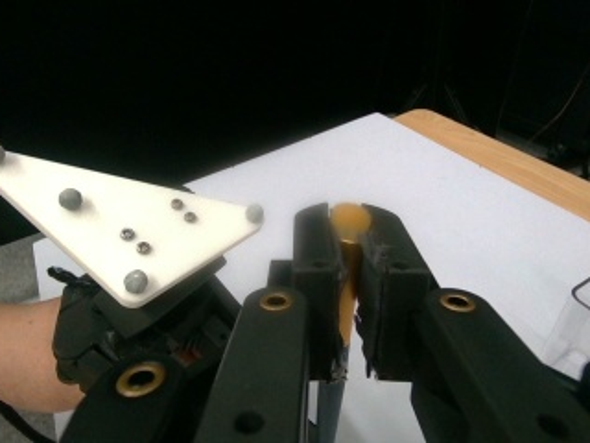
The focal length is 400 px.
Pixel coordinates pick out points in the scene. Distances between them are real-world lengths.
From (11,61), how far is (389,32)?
1124mm

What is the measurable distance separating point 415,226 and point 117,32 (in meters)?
0.97

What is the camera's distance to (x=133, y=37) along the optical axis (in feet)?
3.43

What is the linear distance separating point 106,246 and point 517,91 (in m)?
1.76

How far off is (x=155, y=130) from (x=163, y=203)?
115.9 centimetres

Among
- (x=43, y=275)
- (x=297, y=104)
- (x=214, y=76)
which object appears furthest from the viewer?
(x=297, y=104)

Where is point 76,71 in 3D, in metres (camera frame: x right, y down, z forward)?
(-0.558, -0.385, 1.031)

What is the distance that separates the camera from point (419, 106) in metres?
1.54

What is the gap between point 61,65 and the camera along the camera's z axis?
101.1 centimetres

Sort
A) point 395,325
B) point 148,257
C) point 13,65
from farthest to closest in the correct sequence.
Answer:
point 13,65
point 148,257
point 395,325

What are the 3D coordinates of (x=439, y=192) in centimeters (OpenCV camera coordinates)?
(16.8, -3.3, 46.0)

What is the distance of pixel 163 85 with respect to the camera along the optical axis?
3.770 feet

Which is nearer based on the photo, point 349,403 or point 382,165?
point 349,403

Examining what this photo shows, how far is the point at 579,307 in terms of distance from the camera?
21.4 centimetres

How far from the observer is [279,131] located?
1415 millimetres

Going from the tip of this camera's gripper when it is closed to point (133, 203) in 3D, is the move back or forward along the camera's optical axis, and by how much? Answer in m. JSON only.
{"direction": "forward", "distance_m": 0.034}

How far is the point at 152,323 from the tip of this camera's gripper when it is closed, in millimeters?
95

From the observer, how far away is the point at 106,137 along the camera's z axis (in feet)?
3.81

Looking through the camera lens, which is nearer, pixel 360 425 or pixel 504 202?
pixel 360 425

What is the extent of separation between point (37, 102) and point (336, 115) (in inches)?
36.74

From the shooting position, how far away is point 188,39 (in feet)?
3.63

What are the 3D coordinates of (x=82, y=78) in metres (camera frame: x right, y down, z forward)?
(-0.552, -0.371, 1.045)

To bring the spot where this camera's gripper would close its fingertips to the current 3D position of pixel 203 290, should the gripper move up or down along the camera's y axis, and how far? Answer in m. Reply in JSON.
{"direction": "down", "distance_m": 0.026}

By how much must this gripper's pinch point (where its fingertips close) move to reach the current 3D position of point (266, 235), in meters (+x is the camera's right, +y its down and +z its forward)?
(-0.042, 0.008, 0.322)

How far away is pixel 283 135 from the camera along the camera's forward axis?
1434 mm

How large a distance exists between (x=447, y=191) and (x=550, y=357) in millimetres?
243

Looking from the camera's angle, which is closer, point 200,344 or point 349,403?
point 200,344
